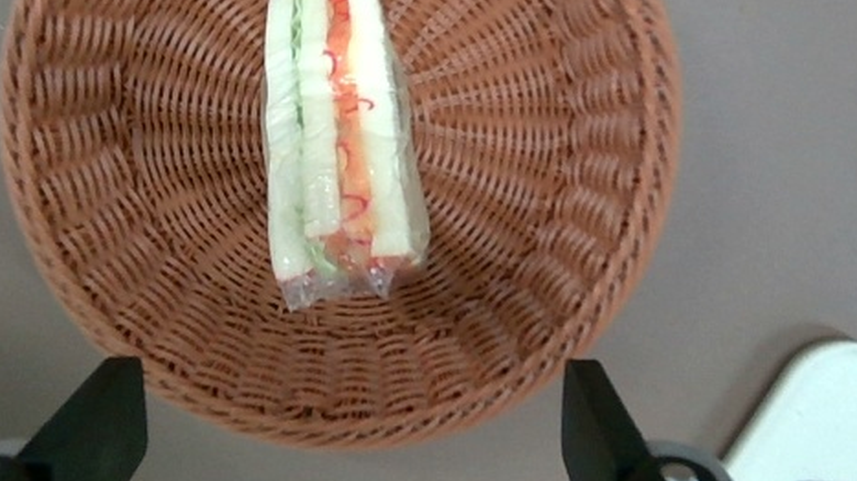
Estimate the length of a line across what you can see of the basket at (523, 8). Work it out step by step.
Physical size ≈ 28.9 cm
Edge pixels: (0, 111), (678, 111)
Size in pixels = 678 − 0 = 678 px
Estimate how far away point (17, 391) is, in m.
0.379
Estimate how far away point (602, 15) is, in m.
0.309
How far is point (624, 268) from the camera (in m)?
0.309
